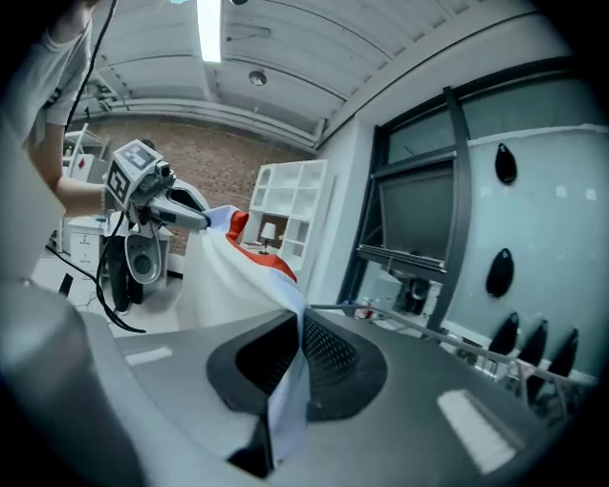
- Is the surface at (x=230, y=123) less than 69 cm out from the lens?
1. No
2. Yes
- 1
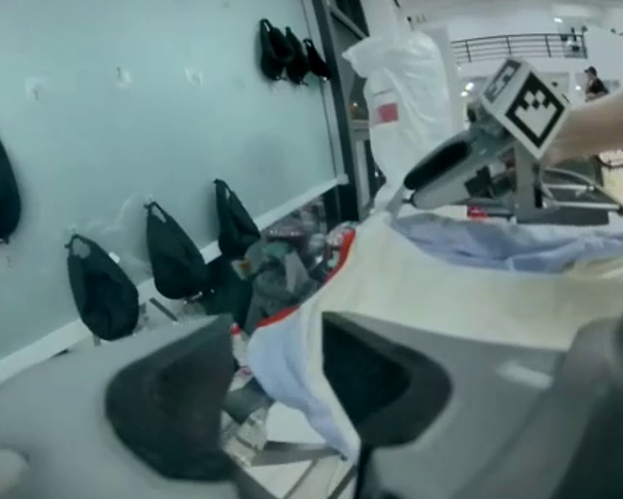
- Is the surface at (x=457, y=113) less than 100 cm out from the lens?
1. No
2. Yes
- 2
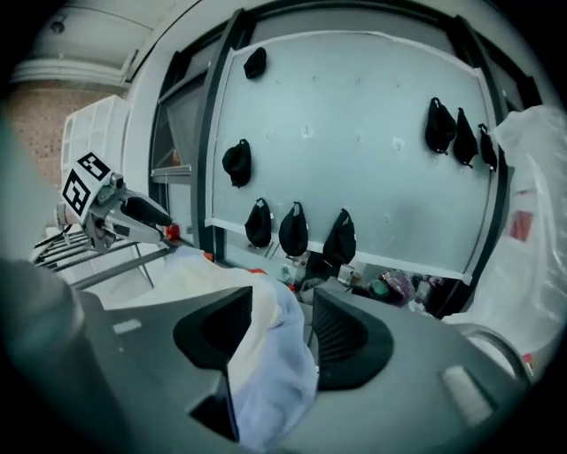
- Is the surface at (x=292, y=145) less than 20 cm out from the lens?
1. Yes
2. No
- 2
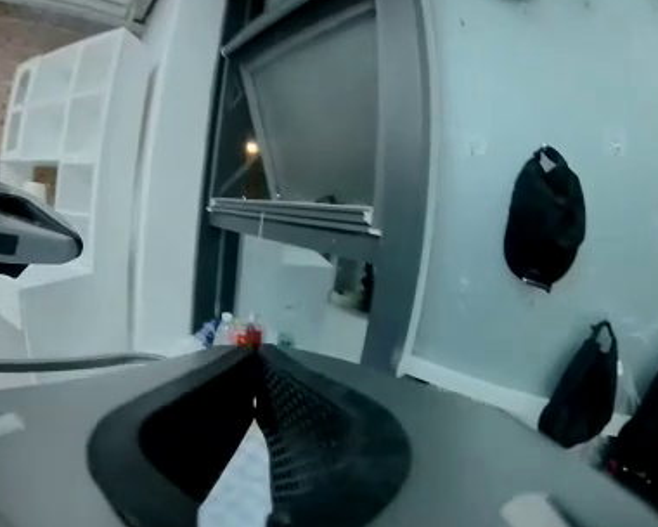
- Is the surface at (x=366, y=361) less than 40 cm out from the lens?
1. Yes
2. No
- 2
